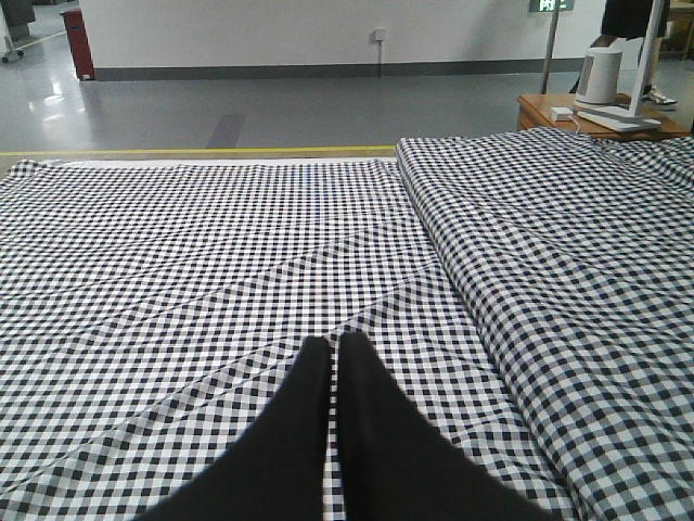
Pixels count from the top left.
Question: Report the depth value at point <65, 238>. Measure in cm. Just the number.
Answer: 112.7

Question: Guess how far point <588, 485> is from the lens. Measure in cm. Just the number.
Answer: 52.7

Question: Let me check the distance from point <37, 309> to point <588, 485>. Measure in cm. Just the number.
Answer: 84.4

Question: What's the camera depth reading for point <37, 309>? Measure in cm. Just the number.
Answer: 90.3

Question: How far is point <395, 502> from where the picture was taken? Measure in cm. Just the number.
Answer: 6.0

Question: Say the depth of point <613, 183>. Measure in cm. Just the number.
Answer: 108.8

